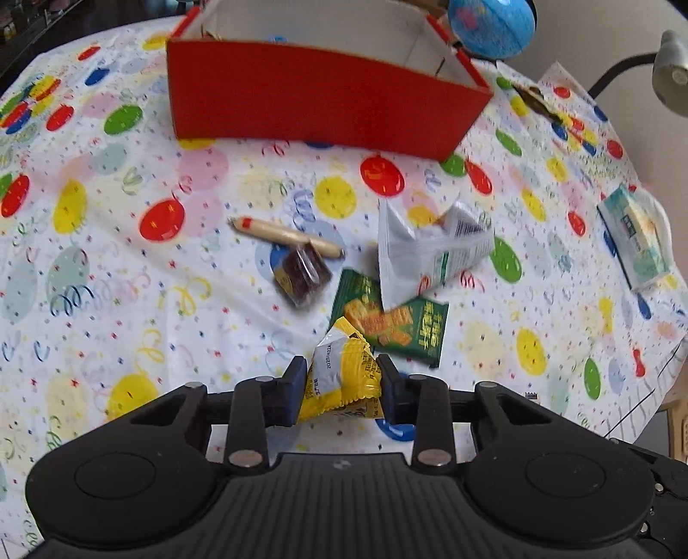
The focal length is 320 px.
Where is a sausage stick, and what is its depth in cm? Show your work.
Pixel: (286, 234)
Edges: (229, 220), (343, 252)
Span in the image = sqrt((343 - 229)**2 + (252 - 220)**2) = 118 px
Real span ~ 8.7 cm
Distance = focal length * real span / span in the image = 320 * 8.7 / 118 = 23.6 cm
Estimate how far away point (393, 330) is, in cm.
21.4
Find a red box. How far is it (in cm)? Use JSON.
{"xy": [318, 99], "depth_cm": 22.7}
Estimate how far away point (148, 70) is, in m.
0.274
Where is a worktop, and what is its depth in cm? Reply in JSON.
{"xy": [129, 301], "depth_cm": 18.3}
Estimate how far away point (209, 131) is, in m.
0.243
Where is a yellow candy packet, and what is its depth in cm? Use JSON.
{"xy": [340, 379], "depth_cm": 14.0}
